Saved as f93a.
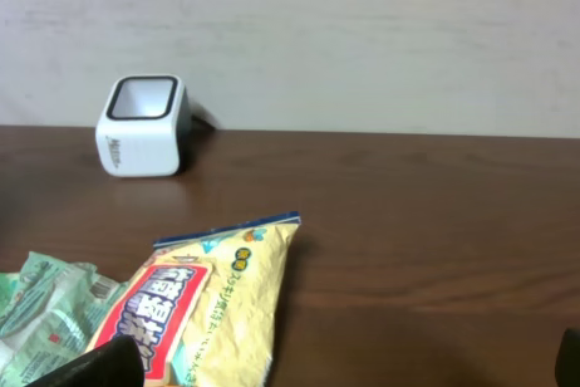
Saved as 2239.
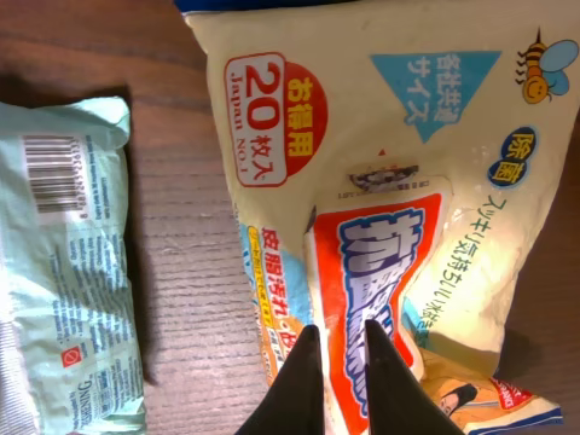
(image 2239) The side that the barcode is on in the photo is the left.
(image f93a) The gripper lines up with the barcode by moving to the left.
